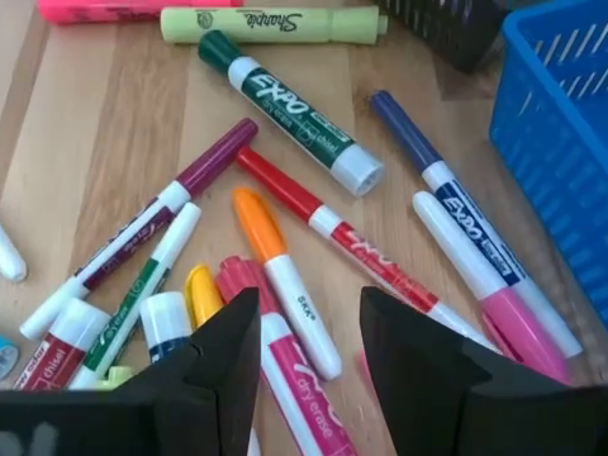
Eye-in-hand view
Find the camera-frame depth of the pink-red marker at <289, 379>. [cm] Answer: Its depth is about 14.4 centimeters.
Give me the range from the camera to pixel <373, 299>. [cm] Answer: I'd say 9.8 centimeters.
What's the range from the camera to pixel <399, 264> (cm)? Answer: It's 17.5 centimeters away.
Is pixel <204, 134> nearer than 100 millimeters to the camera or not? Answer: no
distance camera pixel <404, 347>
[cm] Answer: Looks like 7.9 centimeters.
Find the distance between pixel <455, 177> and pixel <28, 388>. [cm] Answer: They're about 19.0 centimeters apart.
